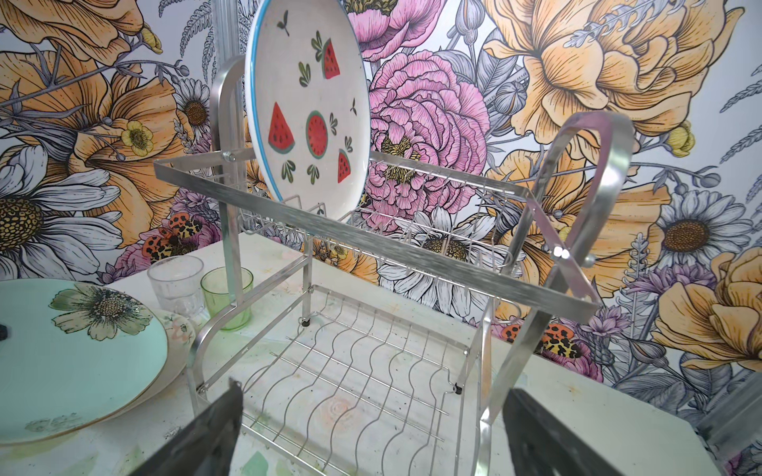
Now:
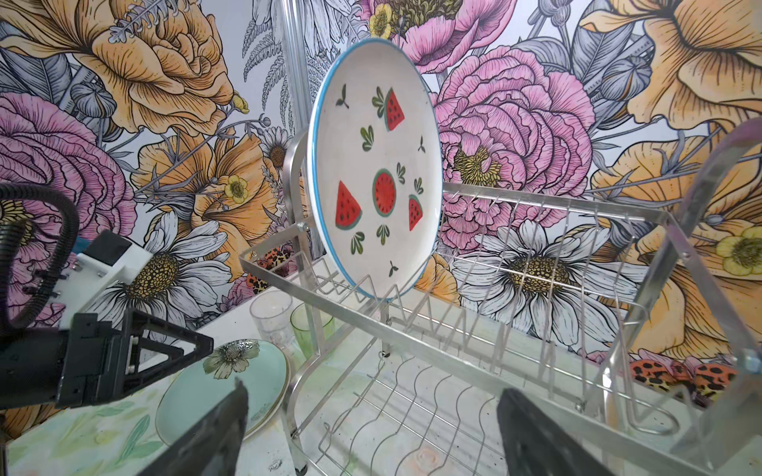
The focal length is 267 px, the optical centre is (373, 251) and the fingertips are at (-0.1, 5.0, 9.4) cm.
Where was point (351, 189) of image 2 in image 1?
[285, 116]
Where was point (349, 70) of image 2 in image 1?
[292, 0]
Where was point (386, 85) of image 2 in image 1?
[325, 34]
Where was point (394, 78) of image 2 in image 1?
[332, 30]
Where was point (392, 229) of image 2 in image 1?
[322, 173]
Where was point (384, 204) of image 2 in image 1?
[316, 145]
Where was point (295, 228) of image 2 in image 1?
[220, 155]
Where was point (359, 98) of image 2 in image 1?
[300, 31]
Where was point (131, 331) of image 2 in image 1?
out of view
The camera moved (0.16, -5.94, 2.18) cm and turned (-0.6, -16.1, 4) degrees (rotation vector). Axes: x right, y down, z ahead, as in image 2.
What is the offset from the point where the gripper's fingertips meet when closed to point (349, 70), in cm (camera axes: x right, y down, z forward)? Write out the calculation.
In image 1: (292, 0)
Lens distortion: small, but non-square pixels can throw off triangulation
Depth ≈ 19.1 cm
Right of the camera ≈ -1.7 cm
Down from the camera ≈ -12.2 cm
Offset = (right, down, depth) − fingertips = (-1.7, -12.2, 19.1) − (-0.1, 5.0, 9.4) = (-1.6, -17.2, 9.7) cm
Between the fingers? no
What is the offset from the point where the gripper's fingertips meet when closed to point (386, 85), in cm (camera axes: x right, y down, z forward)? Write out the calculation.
In image 1: (325, 34)
Lens distortion: small, but non-square pixels can throw off triangulation
Depth ≈ 23.6 cm
Right of the camera ≈ 1.2 cm
Down from the camera ≈ -13.8 cm
Offset = (right, down, depth) − fingertips = (1.2, -13.8, 23.6) − (-0.1, 5.0, 9.4) = (1.3, -18.8, 14.2) cm
Between the fingers? no
